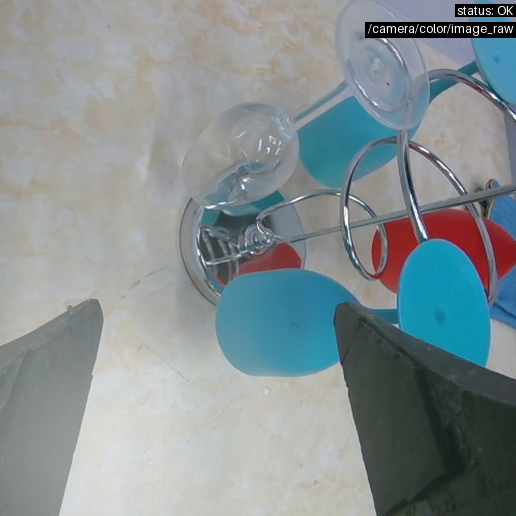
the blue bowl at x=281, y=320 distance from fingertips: 12.3 cm
